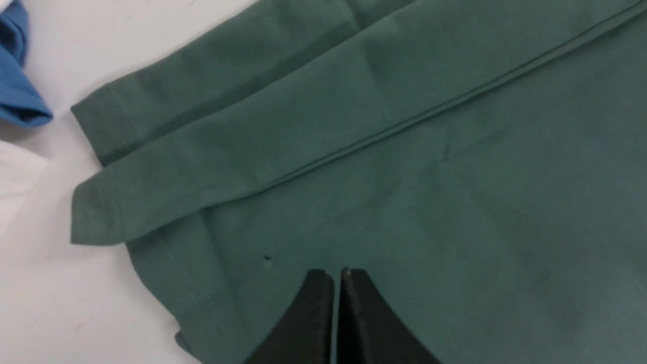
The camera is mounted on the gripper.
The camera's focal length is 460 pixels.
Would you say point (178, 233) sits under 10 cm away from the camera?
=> No.
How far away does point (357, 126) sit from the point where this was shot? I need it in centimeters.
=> 21.2 cm.
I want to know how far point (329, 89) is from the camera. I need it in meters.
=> 0.213 m.
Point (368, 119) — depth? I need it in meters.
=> 0.212 m.
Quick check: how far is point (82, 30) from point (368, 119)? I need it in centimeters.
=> 15.2 cm.
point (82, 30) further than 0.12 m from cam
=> Yes.
